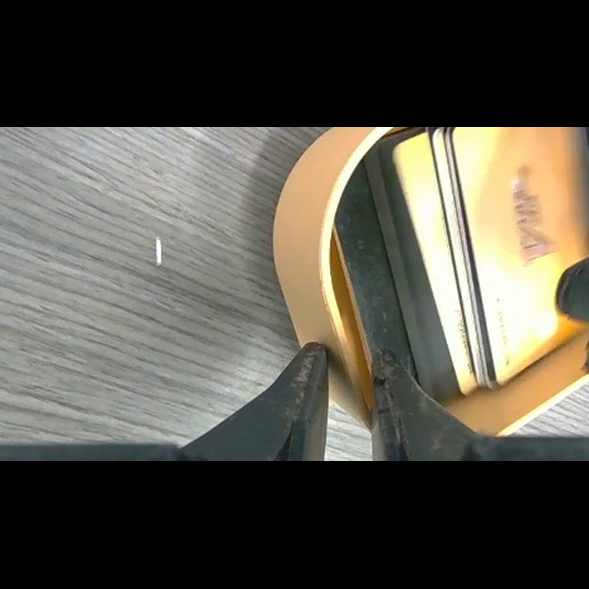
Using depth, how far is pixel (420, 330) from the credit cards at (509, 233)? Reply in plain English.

Somewhere around 49 millimeters.

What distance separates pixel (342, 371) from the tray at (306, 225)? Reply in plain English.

approx 38 millimeters

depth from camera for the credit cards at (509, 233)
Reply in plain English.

182 millimeters, roughly.

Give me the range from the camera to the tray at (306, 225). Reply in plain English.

The depth is 131 millimeters.

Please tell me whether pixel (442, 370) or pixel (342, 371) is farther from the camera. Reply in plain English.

Pixel (442, 370) is further.

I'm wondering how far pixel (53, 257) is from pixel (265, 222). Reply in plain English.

Straight line: 57 millimeters.

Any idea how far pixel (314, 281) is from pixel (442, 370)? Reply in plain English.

Best guess: 67 millimeters.

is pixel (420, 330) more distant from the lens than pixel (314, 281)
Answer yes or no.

Yes.

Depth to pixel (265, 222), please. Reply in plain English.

166 millimeters from the camera.

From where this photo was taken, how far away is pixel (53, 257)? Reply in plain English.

146 millimeters.

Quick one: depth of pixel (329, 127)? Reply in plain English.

I'd say 168 millimeters.

